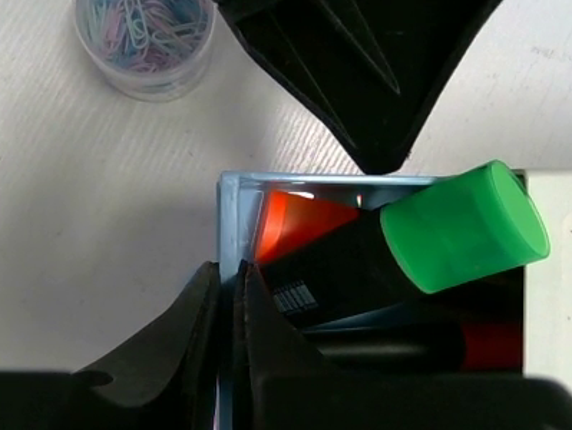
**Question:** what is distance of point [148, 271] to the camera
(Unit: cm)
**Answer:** 28.2 cm

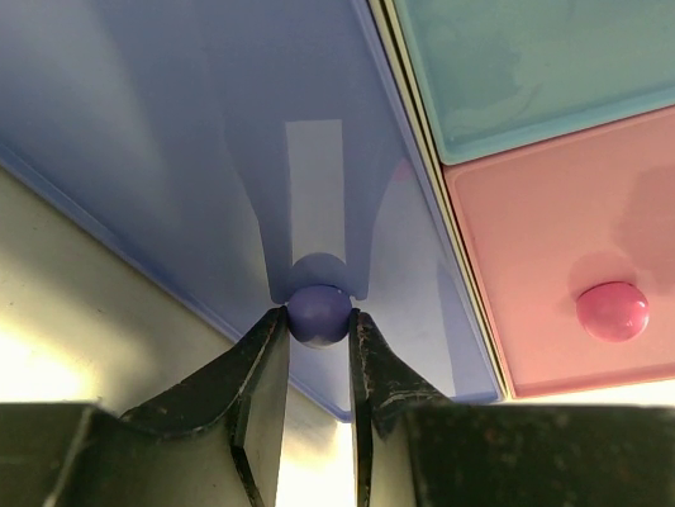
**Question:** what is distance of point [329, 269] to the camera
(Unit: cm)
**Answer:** 13.6 cm

